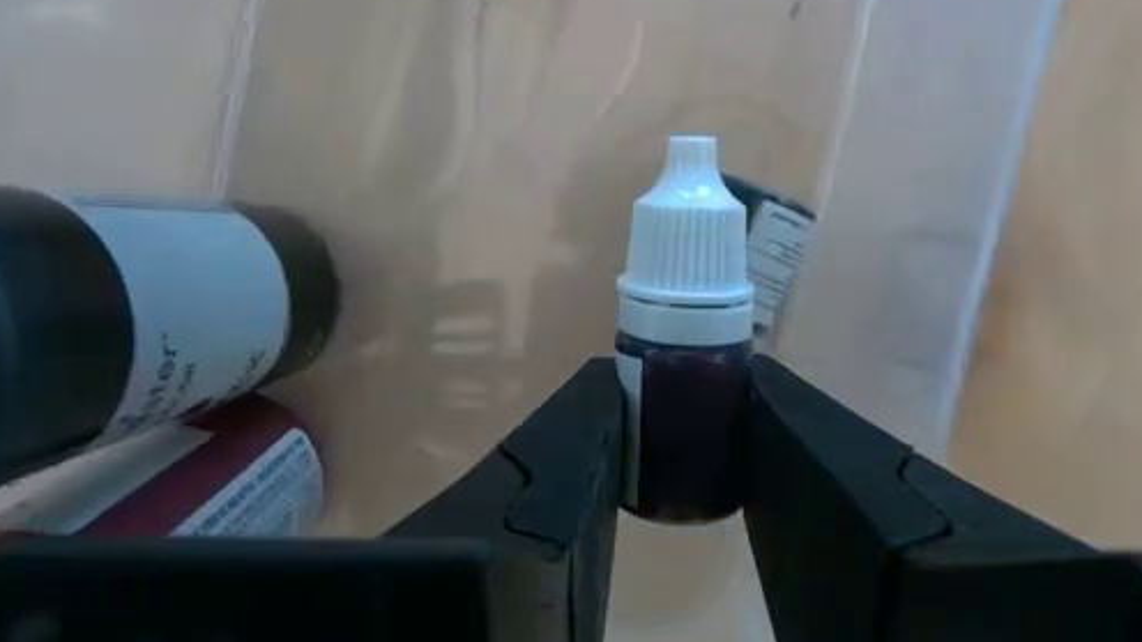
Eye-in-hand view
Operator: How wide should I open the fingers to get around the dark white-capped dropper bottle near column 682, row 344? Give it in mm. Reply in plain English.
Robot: Probably around 17 mm.
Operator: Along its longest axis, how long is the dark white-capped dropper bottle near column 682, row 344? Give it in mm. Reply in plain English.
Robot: I'd guess 51 mm.
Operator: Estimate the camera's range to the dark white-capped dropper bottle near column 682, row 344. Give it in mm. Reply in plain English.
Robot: About 94 mm from the camera.
